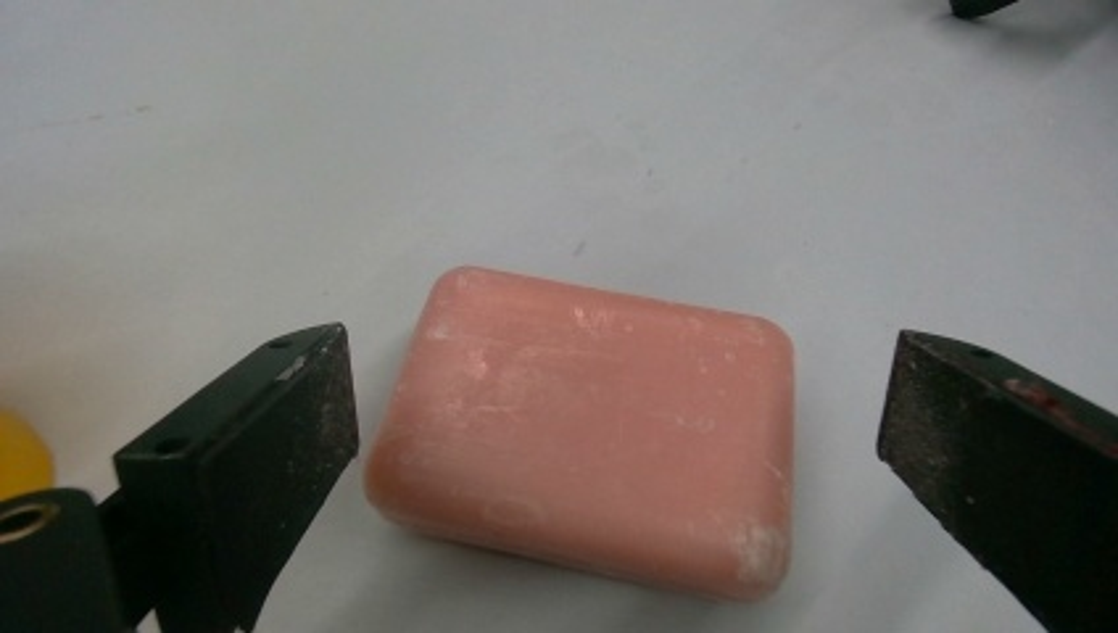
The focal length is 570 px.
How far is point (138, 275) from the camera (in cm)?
15.2
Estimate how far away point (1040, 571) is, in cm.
6.7
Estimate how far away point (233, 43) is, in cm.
20.3
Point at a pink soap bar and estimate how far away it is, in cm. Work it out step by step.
Position in the image: (584, 441)
Endpoints: (395, 397), (790, 466)
Apparent span = sqrt((790 - 395)^2 + (466 - 397)^2) = 401 px
Real span: about 7.4 cm
Distance from the camera = focal length * real span / apparent span = 570 * 7.4 / 401 = 10.5 cm
